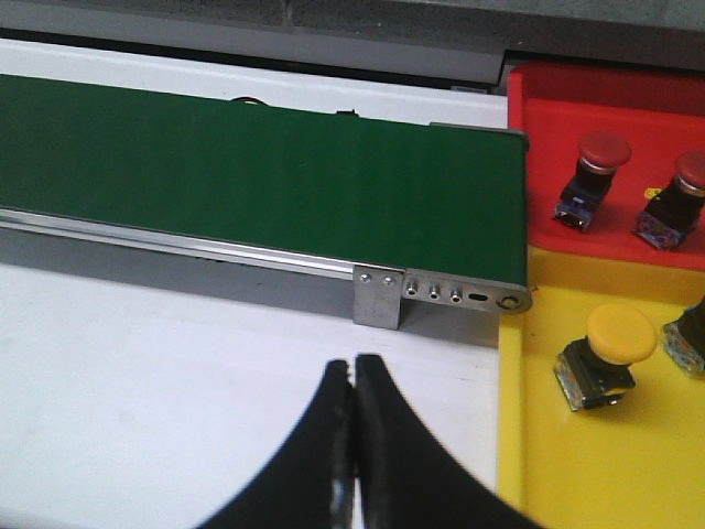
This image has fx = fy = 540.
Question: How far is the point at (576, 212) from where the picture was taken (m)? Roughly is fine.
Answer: about 0.44 metres

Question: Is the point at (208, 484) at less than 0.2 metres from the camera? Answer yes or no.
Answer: no

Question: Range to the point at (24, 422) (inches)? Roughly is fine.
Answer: about 14 inches

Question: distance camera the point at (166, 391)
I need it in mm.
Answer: about 370 millimetres

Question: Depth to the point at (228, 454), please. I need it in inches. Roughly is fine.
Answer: about 13 inches

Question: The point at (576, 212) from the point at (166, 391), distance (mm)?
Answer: about 339 millimetres

